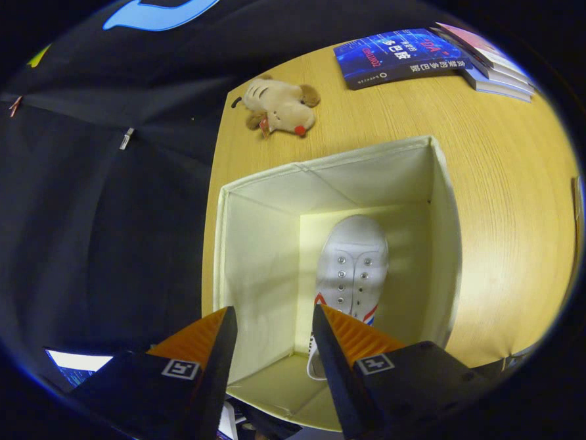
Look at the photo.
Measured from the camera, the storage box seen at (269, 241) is 10.6 inches away.
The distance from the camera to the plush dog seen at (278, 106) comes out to 13.7 inches.
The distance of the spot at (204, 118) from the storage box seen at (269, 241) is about 32.4 inches.
